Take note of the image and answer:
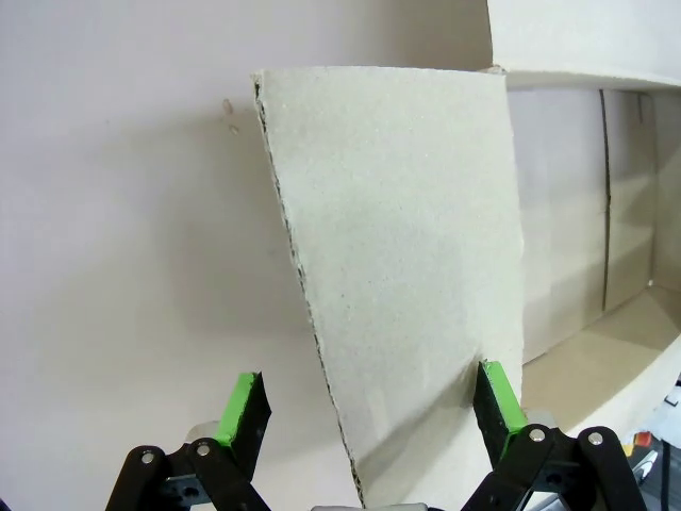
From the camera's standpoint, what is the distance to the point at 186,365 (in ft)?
0.784

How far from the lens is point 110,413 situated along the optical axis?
22.9cm

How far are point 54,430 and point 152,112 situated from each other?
244 millimetres

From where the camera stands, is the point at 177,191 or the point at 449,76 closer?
the point at 449,76

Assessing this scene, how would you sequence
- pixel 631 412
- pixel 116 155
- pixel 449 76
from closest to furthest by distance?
pixel 449 76 → pixel 116 155 → pixel 631 412

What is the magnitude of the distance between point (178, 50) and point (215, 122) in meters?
0.051

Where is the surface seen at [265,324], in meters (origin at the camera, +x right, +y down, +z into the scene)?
(-0.050, 0.041, 0.249)

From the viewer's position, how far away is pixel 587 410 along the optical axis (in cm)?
25.1

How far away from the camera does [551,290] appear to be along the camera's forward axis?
1.057ft

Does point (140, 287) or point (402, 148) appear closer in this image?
point (402, 148)

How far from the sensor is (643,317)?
0.337 m

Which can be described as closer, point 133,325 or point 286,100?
point 286,100

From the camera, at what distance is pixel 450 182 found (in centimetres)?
12.3

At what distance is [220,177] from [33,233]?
0.129 m

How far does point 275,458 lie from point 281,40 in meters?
0.300

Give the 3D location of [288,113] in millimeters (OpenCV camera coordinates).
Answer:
(-14, -39, 96)

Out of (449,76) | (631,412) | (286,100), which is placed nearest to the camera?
(286,100)

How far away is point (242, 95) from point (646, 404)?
0.478 metres

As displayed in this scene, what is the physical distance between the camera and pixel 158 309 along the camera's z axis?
224mm

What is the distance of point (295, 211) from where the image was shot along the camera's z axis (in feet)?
0.333

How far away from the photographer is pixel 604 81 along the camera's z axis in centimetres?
20.1

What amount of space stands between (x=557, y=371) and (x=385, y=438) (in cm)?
25.7

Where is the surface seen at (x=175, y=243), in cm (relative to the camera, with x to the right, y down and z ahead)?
(-10.0, -1.1, 21.8)
